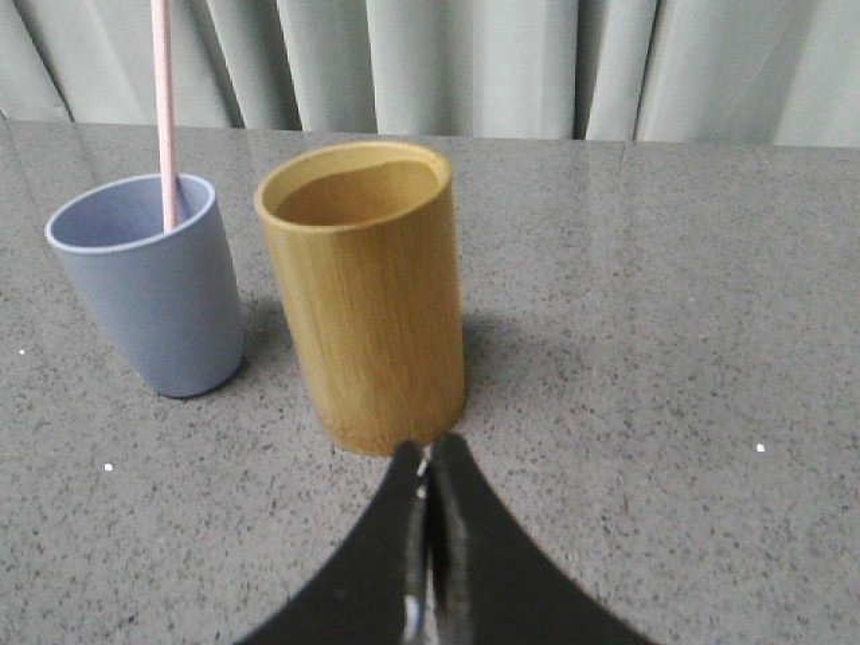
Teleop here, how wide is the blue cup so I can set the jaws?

About 71 mm across.

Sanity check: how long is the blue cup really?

Probably 117 mm.

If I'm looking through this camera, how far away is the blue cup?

It's 306 mm away.

